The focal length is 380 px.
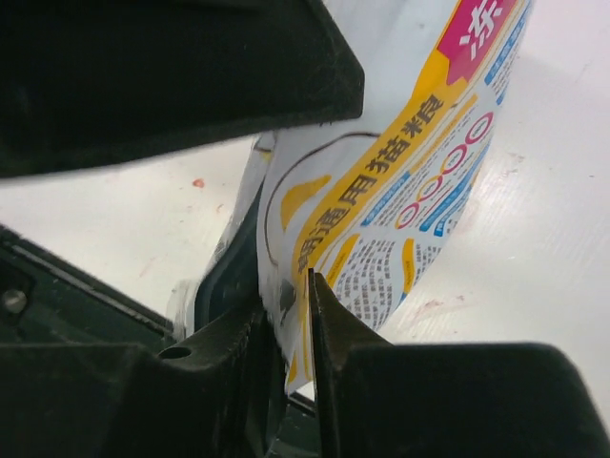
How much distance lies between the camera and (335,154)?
118 millimetres

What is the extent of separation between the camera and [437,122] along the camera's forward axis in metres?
0.149

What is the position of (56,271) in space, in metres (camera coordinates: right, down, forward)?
(-0.299, 0.048, 0.440)

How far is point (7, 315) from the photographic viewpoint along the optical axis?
453 mm

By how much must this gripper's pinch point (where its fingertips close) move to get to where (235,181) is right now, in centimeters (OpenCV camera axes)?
(-6.9, -7.1, 24.5)

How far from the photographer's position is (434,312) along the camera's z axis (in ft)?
1.260

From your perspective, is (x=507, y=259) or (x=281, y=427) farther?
(x=281, y=427)

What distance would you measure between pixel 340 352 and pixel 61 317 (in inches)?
19.25

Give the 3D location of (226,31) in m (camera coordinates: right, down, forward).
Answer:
(-0.015, -0.036, 0.067)

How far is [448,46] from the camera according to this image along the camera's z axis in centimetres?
11.7

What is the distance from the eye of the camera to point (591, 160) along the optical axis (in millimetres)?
344

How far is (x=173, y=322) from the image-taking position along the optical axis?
16.87 inches

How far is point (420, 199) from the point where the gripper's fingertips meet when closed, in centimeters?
9.5

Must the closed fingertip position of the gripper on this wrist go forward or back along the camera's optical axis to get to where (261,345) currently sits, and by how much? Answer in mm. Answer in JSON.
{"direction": "back", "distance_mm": 36}

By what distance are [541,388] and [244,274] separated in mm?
95

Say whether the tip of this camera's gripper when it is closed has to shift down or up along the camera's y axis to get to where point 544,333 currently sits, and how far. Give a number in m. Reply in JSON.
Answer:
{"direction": "down", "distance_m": 0.083}

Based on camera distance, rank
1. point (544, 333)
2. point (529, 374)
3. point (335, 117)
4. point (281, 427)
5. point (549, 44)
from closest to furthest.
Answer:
point (529, 374)
point (335, 117)
point (549, 44)
point (544, 333)
point (281, 427)

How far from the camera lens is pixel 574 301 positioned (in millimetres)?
363

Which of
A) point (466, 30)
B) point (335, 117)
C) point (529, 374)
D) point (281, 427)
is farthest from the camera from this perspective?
point (281, 427)

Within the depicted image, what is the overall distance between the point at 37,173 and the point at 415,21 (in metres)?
0.101

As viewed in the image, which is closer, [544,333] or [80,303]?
[544,333]

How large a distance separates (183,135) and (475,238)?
0.360 meters

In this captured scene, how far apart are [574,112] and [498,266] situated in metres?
0.158

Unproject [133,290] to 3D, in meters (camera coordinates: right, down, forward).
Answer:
(-0.200, 0.069, 0.429)

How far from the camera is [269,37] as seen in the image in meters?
0.073

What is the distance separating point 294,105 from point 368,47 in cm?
3.7

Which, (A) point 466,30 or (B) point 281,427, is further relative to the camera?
(B) point 281,427
